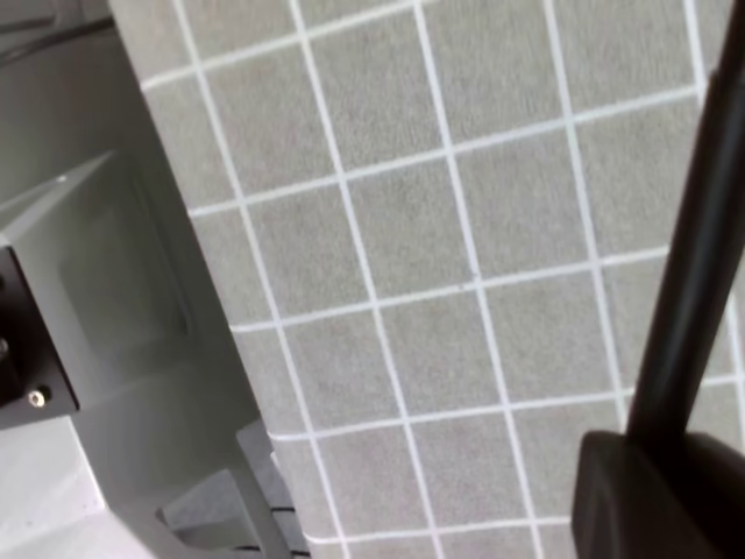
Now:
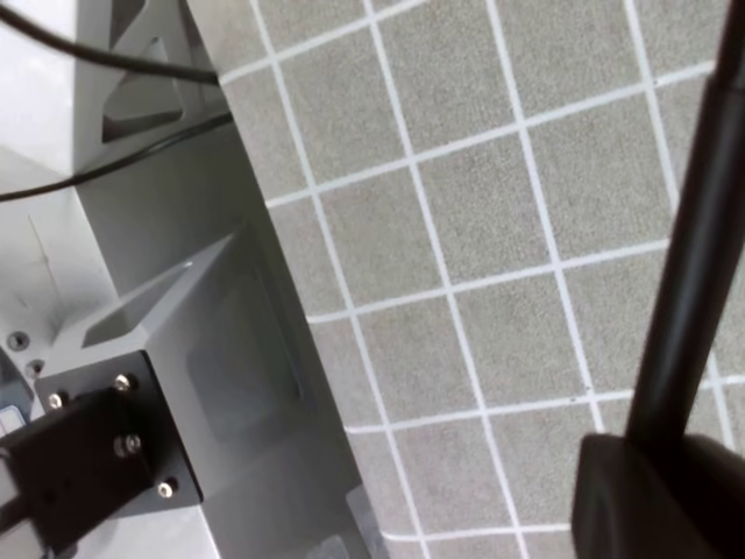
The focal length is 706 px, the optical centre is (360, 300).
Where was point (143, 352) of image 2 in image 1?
[11, 250]
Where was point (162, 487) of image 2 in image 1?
[33, 395]
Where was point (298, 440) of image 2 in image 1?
[184, 374]
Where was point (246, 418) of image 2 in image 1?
[127, 340]
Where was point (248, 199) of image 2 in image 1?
[127, 120]
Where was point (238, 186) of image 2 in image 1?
[115, 105]
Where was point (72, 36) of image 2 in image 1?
out of view
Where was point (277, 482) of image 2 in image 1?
[162, 416]
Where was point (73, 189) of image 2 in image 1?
out of view
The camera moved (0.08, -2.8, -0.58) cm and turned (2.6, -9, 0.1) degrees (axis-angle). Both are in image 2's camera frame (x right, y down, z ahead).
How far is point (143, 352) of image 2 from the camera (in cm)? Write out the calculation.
In image 1: (11, 250)
Lens distortion: small
With the camera's turn undone = (11, 250) rotated by (-2.6, 9, -0.1) degrees = (141, 285)
Shift in y = 285 - 352 = -67 px
Pixels from centre = 285 - 300 = -15 px
Depth = (focal length * move down - pixels from centre * move ahead) / shift = (706 * (-2.8) - (-15) * (-0.58)) / (-67) = (-1976.8 - 8.7) / (-67) = -1985.5 / (-67) = 29.6 cm
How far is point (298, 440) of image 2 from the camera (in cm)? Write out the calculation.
In image 1: (184, 374)
Lens distortion: small
With the camera's turn undone = (184, 374) rotated by (-2.6, 9, -0.1) degrees = (298, 404)
Shift in y = 404 - 440 = -36 px
Pixels from centre = 404 - 300 = 104 px
Depth = (focal length * move down - pixels from centre * move ahead) / shift = (706 * (-2.8) - 104 * (-0.58)) / (-36) = (-1976.8 - (-60.32)) / (-36) = -1916.48 / (-36) = 53.2 cm
